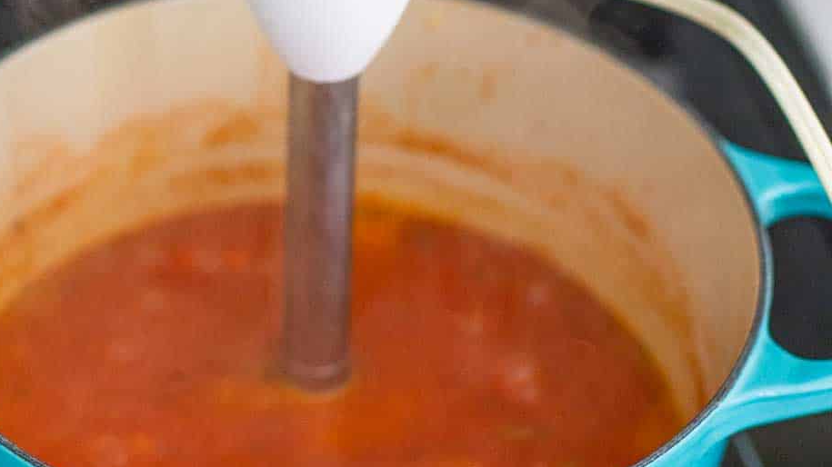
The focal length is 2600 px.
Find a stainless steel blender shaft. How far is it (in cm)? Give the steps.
Location: (318, 234)
Edges: (312, 388), (322, 87)
Apparent span = √((322 − 312)² + (388 − 87)²) = 301 px
Physical span ≈ 8.6 cm
Distance from the camera = focal length × physical span ÷ apparent span = 2600 × 8.6 ÷ 301 = 74.3 cm
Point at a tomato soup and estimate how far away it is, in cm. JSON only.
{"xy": [356, 450], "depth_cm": 77.6}
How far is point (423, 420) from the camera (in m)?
0.793
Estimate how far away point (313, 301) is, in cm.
75.8
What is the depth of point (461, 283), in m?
0.860
